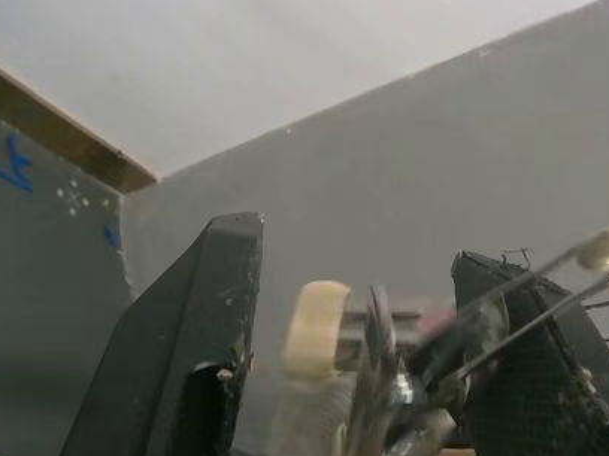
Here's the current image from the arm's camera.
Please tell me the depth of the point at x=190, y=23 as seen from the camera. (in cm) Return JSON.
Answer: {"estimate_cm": 78}
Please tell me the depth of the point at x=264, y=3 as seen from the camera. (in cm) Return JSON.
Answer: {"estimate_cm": 76}
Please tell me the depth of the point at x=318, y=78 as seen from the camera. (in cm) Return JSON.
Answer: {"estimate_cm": 89}
